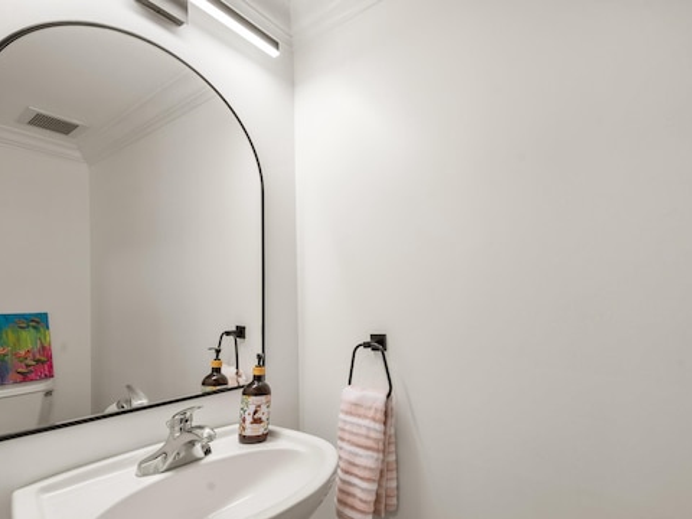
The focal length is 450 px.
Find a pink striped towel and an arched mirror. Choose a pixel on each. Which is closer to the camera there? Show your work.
Pink striped towel: at (365, 457), depth ≈ 104.1 cm
Arched mirror: at (104, 229), depth ≈ 93.0 cm
Comparison: 93.0 < 104.1
Closer: arched mirror
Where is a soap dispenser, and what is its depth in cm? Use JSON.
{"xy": [255, 405], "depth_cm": 104.1}
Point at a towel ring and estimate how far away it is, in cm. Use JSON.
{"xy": [382, 356], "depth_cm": 112.0}
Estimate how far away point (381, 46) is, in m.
1.124
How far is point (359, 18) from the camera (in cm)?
116.0
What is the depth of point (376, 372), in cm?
113.6
